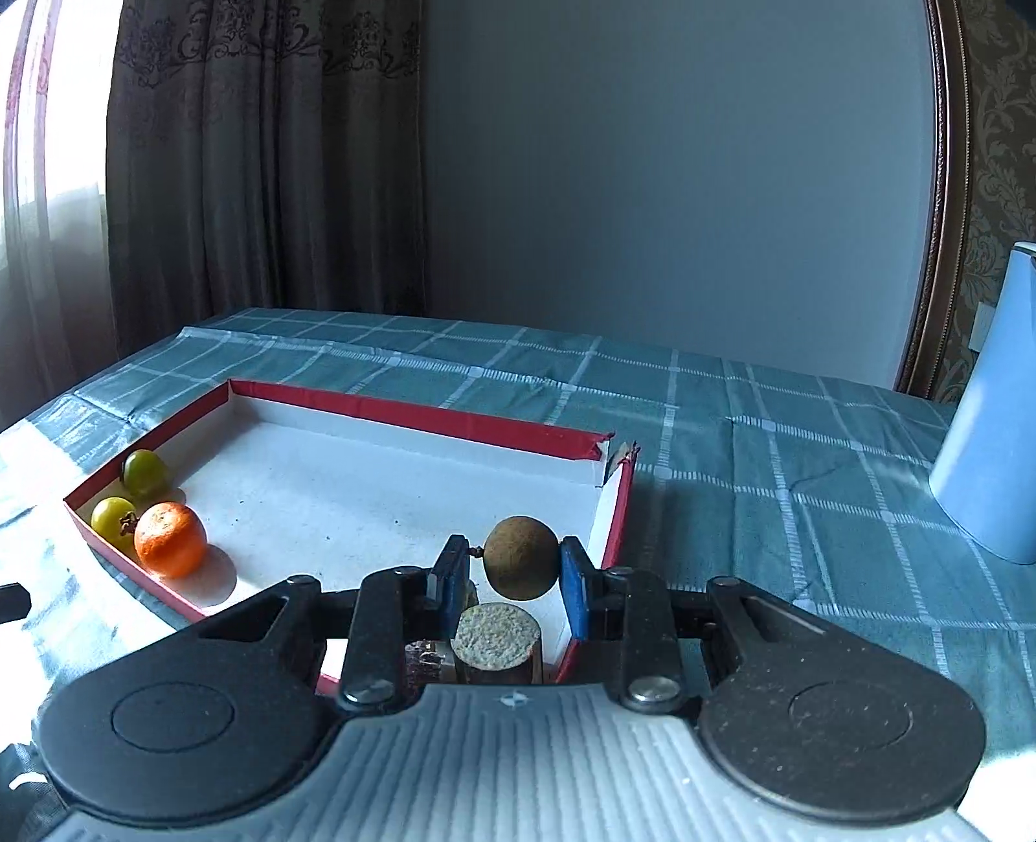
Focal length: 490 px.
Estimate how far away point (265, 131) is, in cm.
77.2
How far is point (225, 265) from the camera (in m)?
0.79
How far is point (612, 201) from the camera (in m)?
0.96
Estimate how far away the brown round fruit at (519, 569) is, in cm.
13.8
